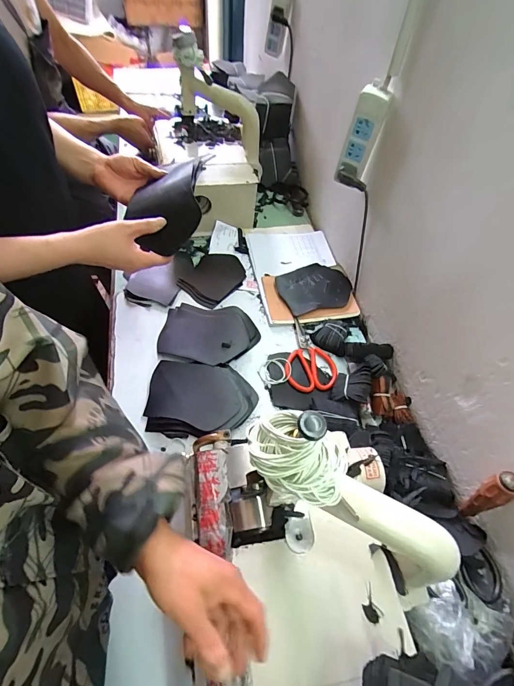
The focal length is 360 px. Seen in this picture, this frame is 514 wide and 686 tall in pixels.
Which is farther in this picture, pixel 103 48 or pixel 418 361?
pixel 103 48

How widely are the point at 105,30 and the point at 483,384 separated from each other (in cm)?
271.6

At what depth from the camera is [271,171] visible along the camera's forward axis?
1.006 meters

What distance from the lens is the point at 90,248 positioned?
0.489 meters

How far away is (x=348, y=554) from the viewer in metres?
0.421

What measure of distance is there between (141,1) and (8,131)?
2.346 metres

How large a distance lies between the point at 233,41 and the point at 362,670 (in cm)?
254.8

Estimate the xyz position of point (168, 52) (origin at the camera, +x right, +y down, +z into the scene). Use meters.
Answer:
(-0.498, -1.639, 2.017)

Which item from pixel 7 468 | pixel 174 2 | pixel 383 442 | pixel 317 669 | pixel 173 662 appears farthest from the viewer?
pixel 174 2

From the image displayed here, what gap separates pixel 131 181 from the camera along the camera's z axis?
0.620 meters

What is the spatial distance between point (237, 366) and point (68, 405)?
1.312 feet

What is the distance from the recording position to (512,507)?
0.470 meters

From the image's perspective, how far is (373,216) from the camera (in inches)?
29.42

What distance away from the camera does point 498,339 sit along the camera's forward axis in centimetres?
46.1

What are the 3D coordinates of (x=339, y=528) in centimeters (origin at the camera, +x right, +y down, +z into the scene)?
(10.0, 22.5, 43.4)

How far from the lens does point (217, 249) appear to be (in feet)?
2.911

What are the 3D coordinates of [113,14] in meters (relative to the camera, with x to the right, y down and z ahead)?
(-0.845, -1.938, 2.114)

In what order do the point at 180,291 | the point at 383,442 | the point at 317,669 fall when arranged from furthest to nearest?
the point at 180,291 → the point at 383,442 → the point at 317,669

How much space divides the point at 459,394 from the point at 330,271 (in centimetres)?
40.9

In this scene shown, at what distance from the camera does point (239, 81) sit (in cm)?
113.5

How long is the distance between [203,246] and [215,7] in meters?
2.080

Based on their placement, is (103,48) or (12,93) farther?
(103,48)

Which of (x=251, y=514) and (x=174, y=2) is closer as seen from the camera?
(x=251, y=514)
